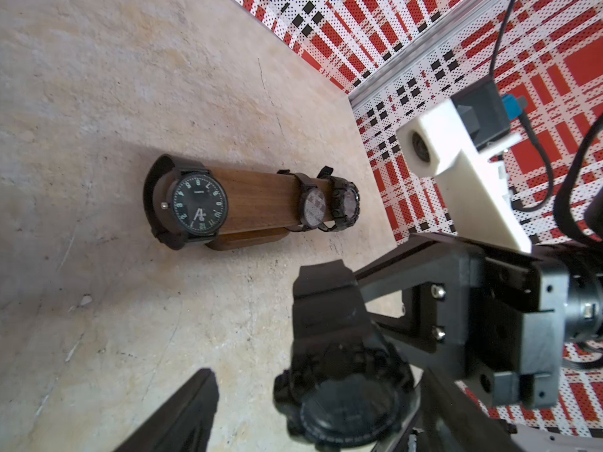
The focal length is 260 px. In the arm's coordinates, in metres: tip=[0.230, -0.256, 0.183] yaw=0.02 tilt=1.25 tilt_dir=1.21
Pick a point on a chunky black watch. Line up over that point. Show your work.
Chunky black watch: at (312, 202)
Going straight down, the gripper lands at: (317, 380)
Gap right in the picture ≈ 0.074 m
Gap up in the picture ≈ 0.169 m
Picture right, in the arm's axes = (cos(yaw), sin(yaw)) = (cos(0.02), sin(0.02)) = (1.000, 0.020)
Picture up, in the arm's axes = (-sin(yaw), cos(yaw)) = (-0.020, 1.000)
Move = gap right * picture right + gap up * picture up = 0.074 * (1.000, 0.020) + 0.169 * (-0.020, 1.000) = (0.071, 0.170) m
New position = tip + move = (0.230, -0.256) + (0.071, 0.170) = (0.301, -0.086) m
Length of the move = sqrt(0.071^2 + 0.170^2) = 0.184 m
Lined up before moving (within 0.02 m)? 0.184 >= 0.02, so no
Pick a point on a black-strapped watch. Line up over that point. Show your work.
Black-strapped watch: at (186, 207)
Going straight down, the gripper lands at: (317, 380)
Gap right in the picture ≈ -0.036 m
Gap up in the picture ≈ 0.097 m
Picture right, in the arm's axes = (cos(yaw), sin(yaw)) = (cos(0.02), sin(0.02)) = (1.000, 0.020)
Picture up, in the arm's axes = (-sin(yaw), cos(yaw)) = (-0.020, 1.000)
Move = gap right * picture right + gap up * picture up = -0.036 * (1.000, 0.020) + 0.097 * (-0.020, 1.000) = (-0.038, 0.096) m
New position = tip + move = (0.230, -0.256) + (-0.038, 0.096) = (0.192, -0.160) m
Length of the move = sqrt((-0.038)^2 + 0.096^2) = 0.103 m
Lined up before moving (within 0.02 m)? 0.103 >= 0.02, so no
